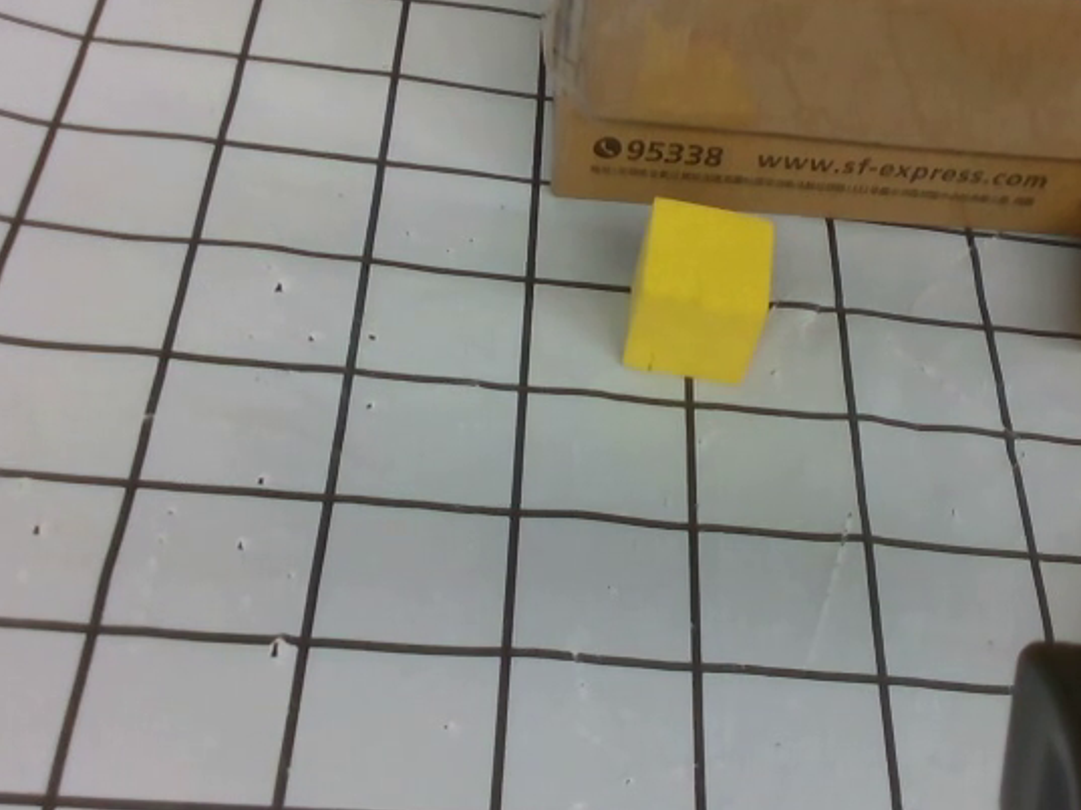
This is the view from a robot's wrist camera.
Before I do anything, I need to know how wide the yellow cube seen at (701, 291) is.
Approximately 37 millimeters
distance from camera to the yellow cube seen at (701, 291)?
Approximately 335 millimeters
